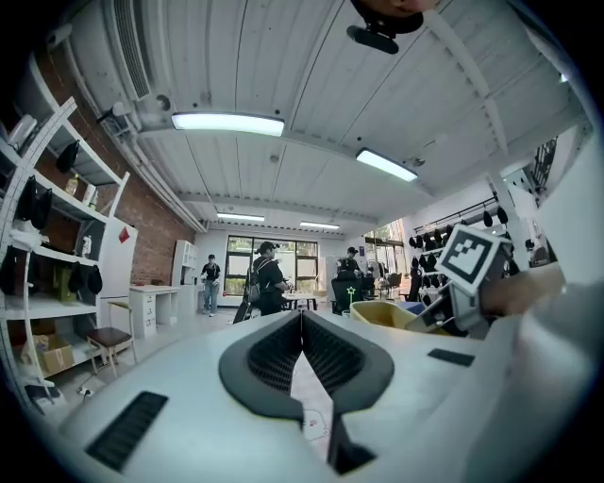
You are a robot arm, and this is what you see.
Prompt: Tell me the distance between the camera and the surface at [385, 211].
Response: Its depth is about 13 ft.

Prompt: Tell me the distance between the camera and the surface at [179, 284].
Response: Its depth is about 10 ft.

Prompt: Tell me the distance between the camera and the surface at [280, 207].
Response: Its depth is about 12 ft.

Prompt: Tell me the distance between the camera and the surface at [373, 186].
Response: Its depth is about 9 ft.

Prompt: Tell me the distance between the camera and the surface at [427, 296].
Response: Its depth is about 7 ft.

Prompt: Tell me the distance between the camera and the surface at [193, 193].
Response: Its depth is about 10 ft.

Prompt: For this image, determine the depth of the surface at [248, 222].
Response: Estimated at 16 ft.

